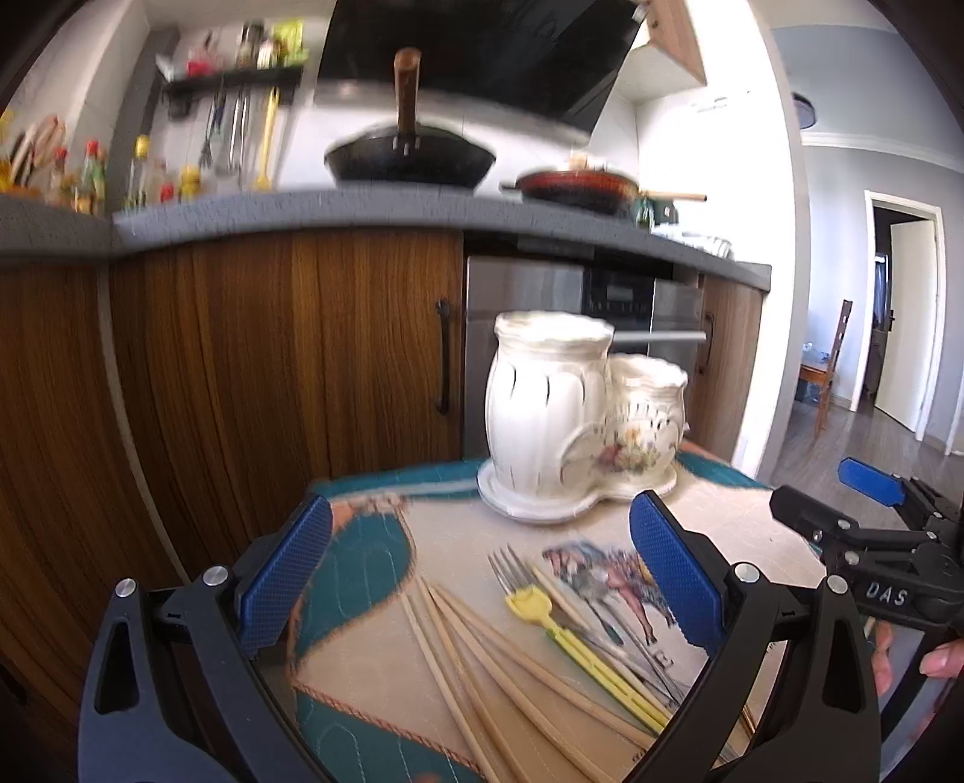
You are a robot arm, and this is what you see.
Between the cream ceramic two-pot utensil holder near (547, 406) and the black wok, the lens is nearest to the cream ceramic two-pot utensil holder.
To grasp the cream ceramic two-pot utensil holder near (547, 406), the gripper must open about 8.1 centimeters.
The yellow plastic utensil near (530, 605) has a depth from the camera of 19.4 centimeters.
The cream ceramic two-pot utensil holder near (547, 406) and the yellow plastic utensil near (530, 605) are 12.4 centimeters apart.
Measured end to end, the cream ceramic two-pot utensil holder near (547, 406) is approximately 16.3 centimeters.
